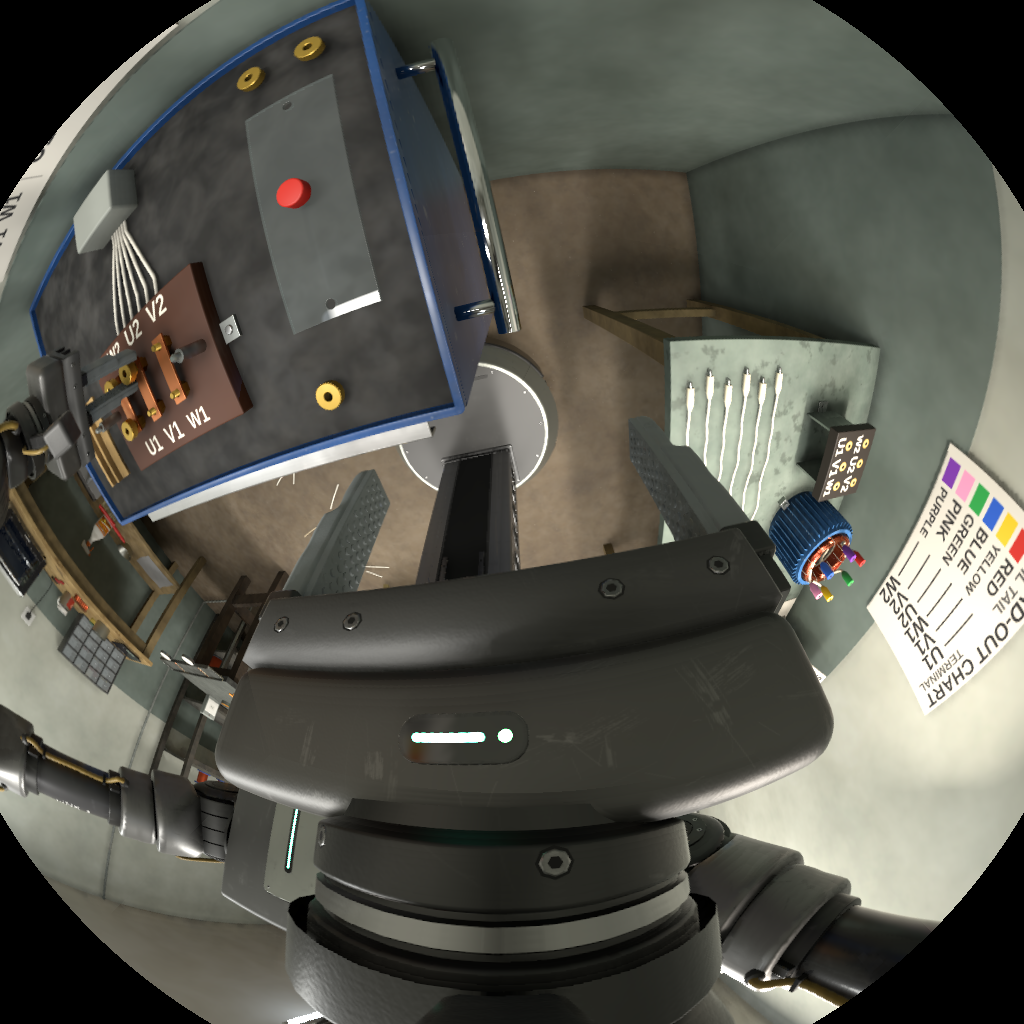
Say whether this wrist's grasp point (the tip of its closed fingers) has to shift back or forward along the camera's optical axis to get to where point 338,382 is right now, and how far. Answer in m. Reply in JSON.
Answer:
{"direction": "forward", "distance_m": 0.129}

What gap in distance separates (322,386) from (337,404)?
22 mm

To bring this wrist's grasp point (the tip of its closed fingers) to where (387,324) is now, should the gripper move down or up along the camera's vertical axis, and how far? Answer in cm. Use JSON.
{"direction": "up", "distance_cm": 13.5}

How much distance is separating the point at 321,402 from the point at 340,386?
0.92 inches

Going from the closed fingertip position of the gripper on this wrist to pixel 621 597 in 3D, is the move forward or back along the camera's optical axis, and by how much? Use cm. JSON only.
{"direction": "back", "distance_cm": 9.4}

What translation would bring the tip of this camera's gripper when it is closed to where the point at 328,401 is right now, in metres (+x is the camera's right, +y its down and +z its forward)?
(-0.160, -0.077, 0.130)

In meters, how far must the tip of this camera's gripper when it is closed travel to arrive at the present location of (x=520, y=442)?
0.971

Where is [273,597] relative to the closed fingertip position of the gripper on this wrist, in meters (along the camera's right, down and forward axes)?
(-0.067, 0.047, -0.062)

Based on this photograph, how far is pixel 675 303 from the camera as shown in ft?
3.396

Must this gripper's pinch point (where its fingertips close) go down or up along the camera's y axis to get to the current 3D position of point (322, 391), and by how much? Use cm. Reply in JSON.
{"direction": "up", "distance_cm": 8.5}

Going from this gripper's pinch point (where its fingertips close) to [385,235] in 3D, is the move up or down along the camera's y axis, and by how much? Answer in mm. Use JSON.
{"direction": "up", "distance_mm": 196}

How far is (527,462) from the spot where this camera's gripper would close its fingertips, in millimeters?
1006

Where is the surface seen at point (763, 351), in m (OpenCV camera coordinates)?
(0.378, -0.241, 0.407)

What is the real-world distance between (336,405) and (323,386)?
0.071 ft

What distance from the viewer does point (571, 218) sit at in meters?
0.871

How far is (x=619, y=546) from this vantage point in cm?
173.2

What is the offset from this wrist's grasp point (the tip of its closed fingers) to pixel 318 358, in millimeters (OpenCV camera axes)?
(-170, -117, 118)

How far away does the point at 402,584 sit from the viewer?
1873mm

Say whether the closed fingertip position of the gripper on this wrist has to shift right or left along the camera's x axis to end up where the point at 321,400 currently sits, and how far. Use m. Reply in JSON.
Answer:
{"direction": "left", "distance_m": 0.166}

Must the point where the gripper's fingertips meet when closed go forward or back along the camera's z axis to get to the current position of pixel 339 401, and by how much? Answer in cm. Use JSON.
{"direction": "forward", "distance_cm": 13.1}
